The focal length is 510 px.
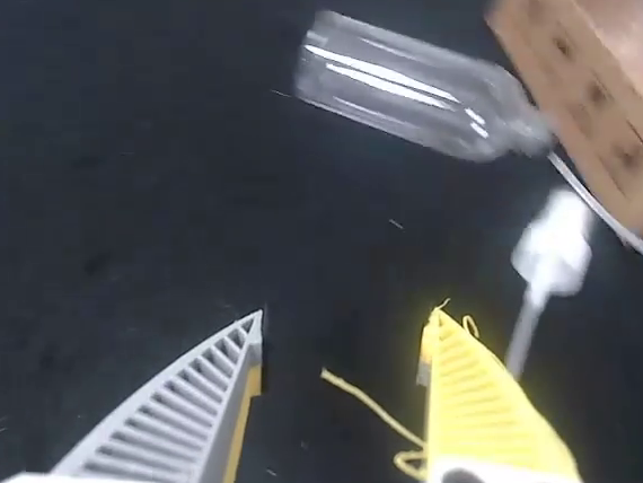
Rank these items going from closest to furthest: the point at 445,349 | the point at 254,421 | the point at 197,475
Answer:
1. the point at 197,475
2. the point at 445,349
3. the point at 254,421

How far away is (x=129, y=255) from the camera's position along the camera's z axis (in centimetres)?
21.6

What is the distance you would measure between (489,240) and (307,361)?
0.311ft

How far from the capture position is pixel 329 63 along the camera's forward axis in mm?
249

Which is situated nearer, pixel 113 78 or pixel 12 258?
pixel 12 258

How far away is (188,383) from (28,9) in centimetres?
27.4

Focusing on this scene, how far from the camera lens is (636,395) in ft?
0.634

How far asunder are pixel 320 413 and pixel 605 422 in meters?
0.103

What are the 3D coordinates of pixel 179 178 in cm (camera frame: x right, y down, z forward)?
(-6.5, -2.9, 23.6)

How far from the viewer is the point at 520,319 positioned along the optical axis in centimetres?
20.7

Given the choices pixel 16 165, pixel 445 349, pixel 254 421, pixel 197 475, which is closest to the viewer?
pixel 197 475

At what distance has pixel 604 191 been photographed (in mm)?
228

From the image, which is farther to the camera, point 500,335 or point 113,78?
point 113,78

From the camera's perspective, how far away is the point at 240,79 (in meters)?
0.267

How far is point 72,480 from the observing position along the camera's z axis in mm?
71

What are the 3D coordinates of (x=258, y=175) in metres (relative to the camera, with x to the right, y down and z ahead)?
(-0.029, -0.031, 0.239)

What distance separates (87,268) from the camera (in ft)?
0.698

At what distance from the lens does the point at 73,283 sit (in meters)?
0.209

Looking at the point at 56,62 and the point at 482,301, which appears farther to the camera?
the point at 56,62

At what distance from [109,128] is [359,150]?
12.0 centimetres

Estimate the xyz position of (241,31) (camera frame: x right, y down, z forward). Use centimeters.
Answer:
(-4.4, -11.6, 28.4)

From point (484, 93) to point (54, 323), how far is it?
8.12 inches

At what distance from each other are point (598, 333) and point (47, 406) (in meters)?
0.211
